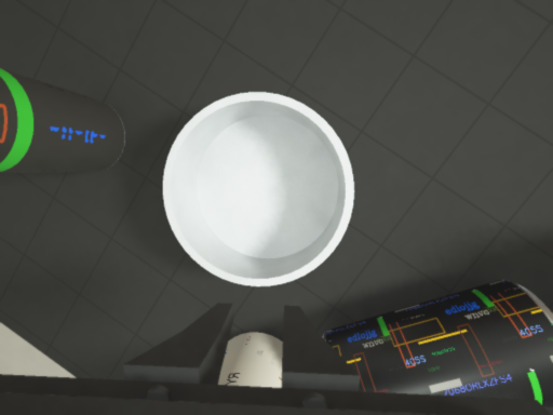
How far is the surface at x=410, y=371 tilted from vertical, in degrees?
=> 57
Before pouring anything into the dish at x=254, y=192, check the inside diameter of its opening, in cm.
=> 10.2
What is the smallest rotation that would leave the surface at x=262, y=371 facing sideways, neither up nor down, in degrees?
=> 0
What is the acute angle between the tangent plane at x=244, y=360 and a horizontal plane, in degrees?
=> 90
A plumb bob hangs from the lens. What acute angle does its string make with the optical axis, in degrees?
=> 10
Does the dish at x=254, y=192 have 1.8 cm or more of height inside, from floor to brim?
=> Yes.
